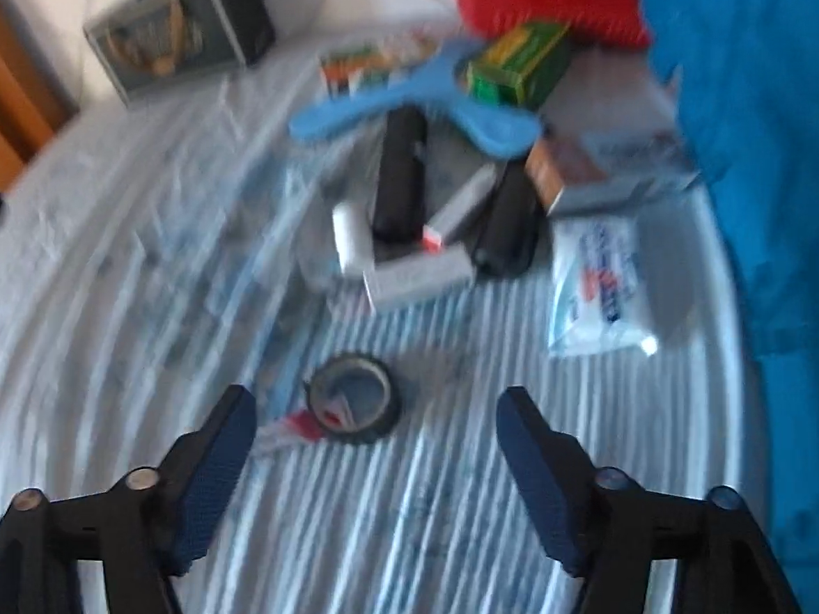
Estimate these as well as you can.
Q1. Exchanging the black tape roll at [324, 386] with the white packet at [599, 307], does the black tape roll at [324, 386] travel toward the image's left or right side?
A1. right

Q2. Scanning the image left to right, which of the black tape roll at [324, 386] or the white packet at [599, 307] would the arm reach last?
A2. the white packet

